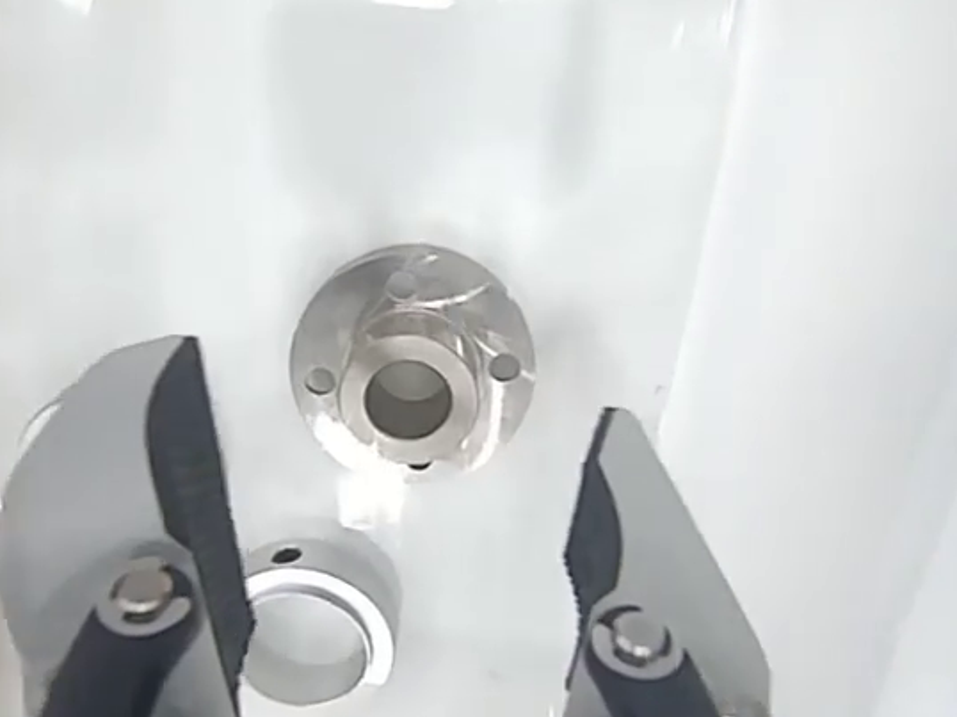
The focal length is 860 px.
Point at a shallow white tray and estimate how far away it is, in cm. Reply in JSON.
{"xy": [884, 15], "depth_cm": 16.7}
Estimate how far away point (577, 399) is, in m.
0.204
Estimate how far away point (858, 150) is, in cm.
17.7
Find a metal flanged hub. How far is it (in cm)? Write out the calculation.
Pixel: (411, 378)
Edges: (291, 349), (534, 367)
Span in the image = sqrt((534 - 291)^2 + (367 - 349)^2) = 244 px
True span: about 5.5 cm
Depth = focal length * true span / span in the image = 860 * 5.5 / 244 = 19.4 cm
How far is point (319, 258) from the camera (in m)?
0.194
